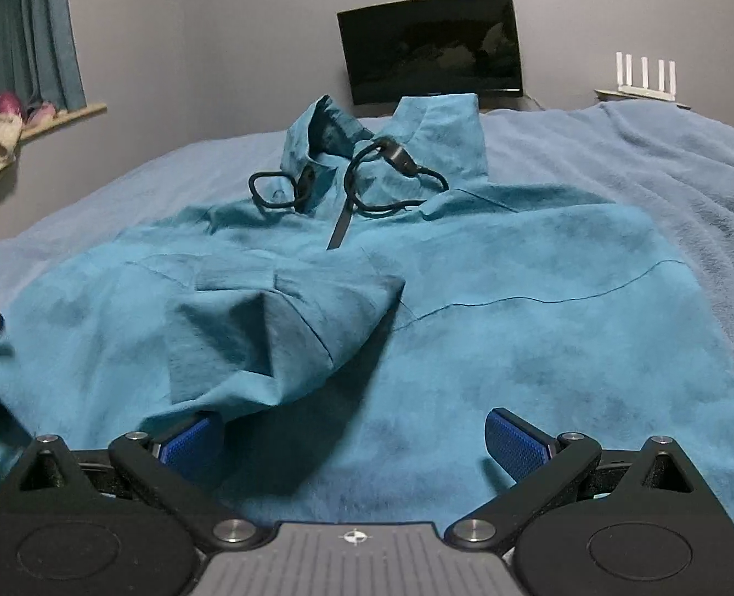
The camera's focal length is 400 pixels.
windowsill visible? Write 1 for yes and 0 for no.

1

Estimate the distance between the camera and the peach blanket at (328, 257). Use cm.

Peach blanket not found.

Estimate depth: the surface at (560, 277). Use cm.

26.9

is there a light blue blanket here
Write 1 for yes and 0 for no.

1

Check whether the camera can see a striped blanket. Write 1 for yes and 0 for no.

0

Point to a large teal hooded jacket, then give the depth in cm.

(490, 315), 25.7 centimeters

